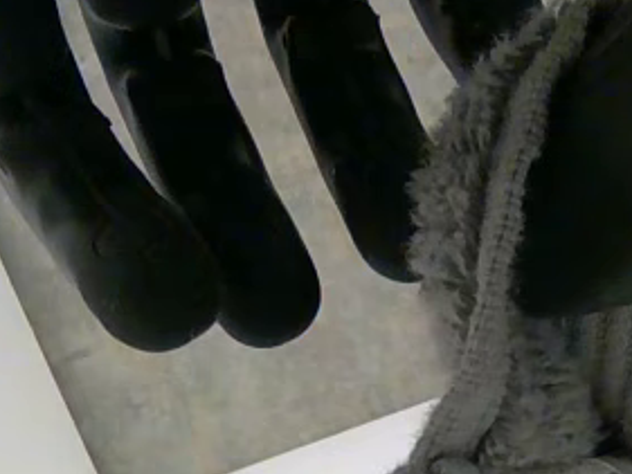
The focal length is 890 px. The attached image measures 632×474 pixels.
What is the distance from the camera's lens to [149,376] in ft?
2.392

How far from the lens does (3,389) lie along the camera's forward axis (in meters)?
0.637

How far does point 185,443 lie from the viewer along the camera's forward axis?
2.397 feet

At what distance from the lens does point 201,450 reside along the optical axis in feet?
2.396

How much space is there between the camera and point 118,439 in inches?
28.88

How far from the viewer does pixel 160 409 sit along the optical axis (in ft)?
2.396

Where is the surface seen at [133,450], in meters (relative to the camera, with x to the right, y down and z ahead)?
(-0.150, 0.178, 0.733)

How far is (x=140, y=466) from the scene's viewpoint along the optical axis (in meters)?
0.734

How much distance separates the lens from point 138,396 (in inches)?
28.77

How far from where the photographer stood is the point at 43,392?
2.264 feet
